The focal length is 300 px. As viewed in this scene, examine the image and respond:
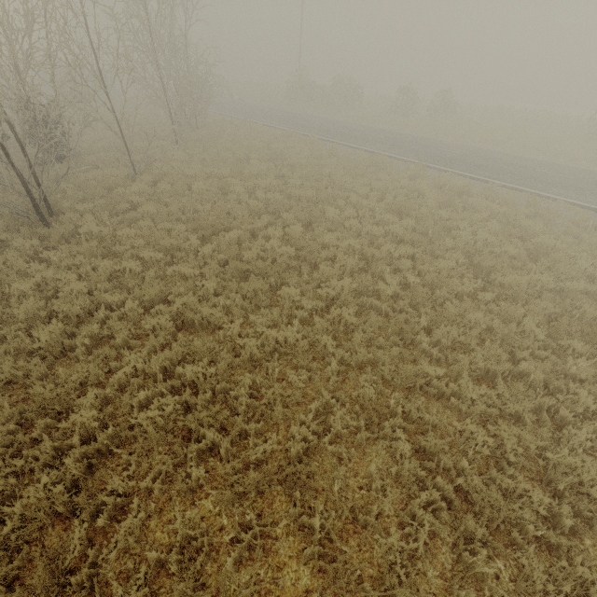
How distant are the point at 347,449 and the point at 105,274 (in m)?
6.91

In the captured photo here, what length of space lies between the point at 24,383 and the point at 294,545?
516cm

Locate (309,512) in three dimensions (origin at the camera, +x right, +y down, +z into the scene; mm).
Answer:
(144, 2880, 4016)

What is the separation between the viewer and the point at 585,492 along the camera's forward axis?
159 inches

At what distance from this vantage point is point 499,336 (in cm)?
661

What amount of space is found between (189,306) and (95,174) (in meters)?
10.9

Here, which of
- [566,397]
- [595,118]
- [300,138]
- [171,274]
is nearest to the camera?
[566,397]

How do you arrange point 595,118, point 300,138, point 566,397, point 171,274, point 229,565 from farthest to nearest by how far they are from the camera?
point 595,118, point 300,138, point 171,274, point 566,397, point 229,565

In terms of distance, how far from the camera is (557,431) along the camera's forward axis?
5027mm

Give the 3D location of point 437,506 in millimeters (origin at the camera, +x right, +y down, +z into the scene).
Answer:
(1856, 2781, 4000)

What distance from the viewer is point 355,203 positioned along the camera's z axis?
11.2 m

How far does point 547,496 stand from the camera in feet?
13.3

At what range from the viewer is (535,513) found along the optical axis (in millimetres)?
4180

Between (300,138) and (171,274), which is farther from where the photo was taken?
(300,138)

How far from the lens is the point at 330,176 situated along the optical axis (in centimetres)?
1507

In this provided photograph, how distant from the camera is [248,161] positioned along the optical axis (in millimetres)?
16641

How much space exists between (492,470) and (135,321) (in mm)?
7318

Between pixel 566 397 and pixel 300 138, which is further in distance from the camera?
pixel 300 138

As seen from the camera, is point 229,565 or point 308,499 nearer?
point 229,565

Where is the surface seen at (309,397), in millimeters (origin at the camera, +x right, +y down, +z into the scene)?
(197, 1824, 5480)

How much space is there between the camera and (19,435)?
443 centimetres

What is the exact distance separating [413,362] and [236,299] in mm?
4159
